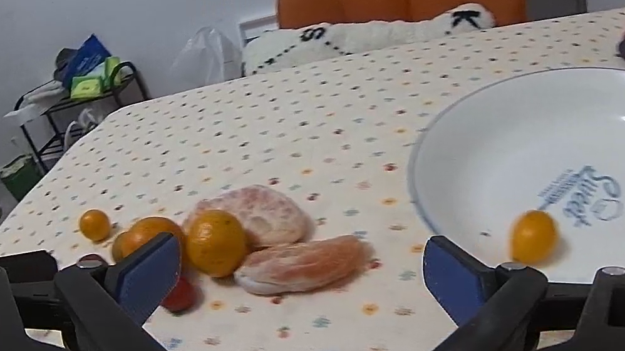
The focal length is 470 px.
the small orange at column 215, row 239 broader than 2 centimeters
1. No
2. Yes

2

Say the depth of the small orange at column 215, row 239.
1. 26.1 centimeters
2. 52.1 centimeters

1

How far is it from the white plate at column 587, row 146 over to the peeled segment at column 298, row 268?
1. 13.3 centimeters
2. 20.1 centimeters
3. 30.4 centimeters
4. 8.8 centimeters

2

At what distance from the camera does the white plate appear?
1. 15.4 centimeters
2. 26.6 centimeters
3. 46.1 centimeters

2

